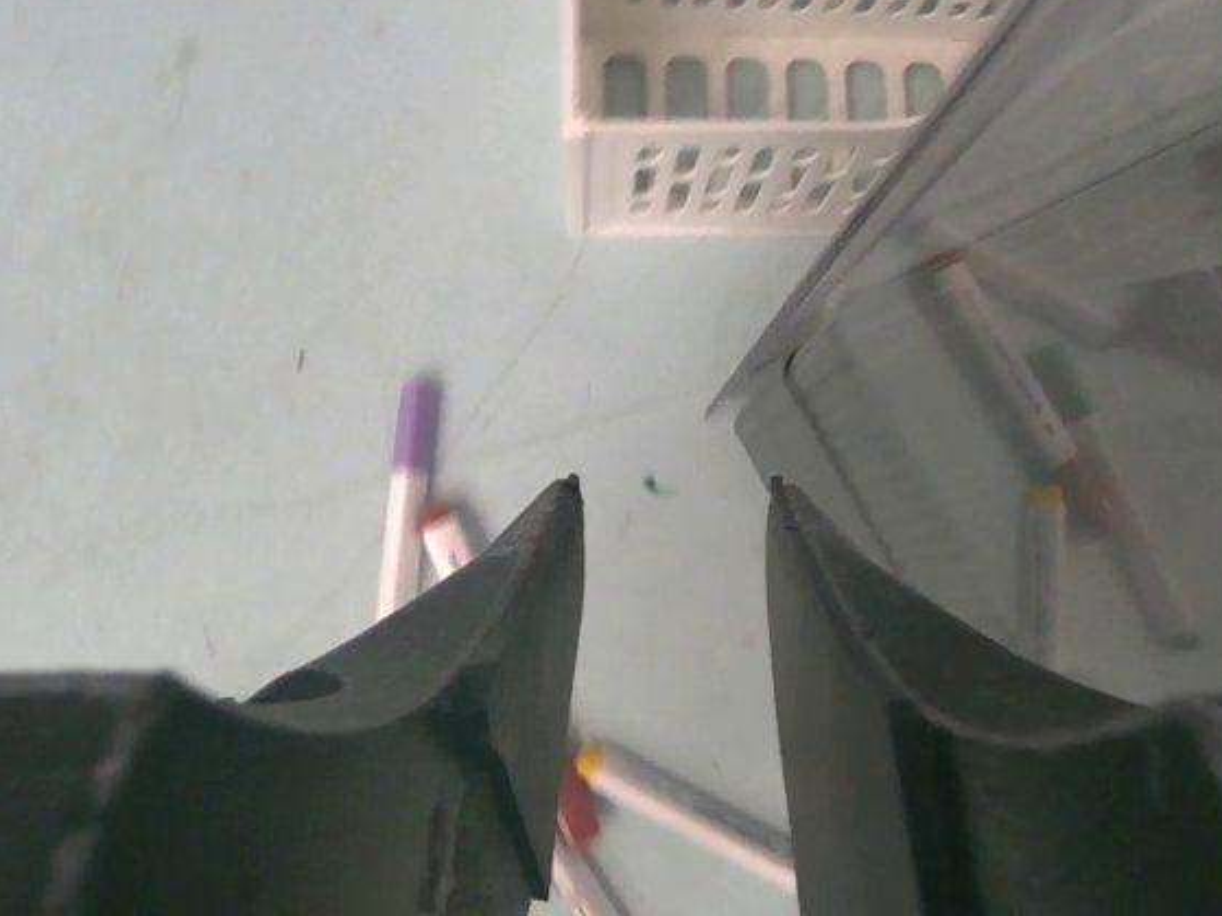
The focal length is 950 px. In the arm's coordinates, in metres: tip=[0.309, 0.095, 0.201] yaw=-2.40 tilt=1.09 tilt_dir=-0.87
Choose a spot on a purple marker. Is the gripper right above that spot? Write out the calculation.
Purple marker: pixel (414, 440)
Spot straight below the gripper: (627, 545)
Error right in the image ≈ -0.074 m
Error up in the image ≈ 0.034 m
Image right, in the arm's axes = (cos(yaw), sin(yaw)) = (cos(-2.40), sin(-2.40)) = (-0.737, -0.675)
Image up, in the arm's axes = (-sin(yaw), cos(yaw)) = (0.675, -0.737)
Move = error right × image right + error up × image up = -0.074 × (-0.737, -0.675) + 0.034 × (0.675, -0.737) = (0.077, 0.025) m
Target = tip + move = (0.309, 0.095) + (0.077, 0.025) = (0.386, 0.120) m
Length of the move = √(0.077² + 0.025²) = 0.081 m
Lined up (within 0.02 m)? 0.081 ≥ 0.02, so no
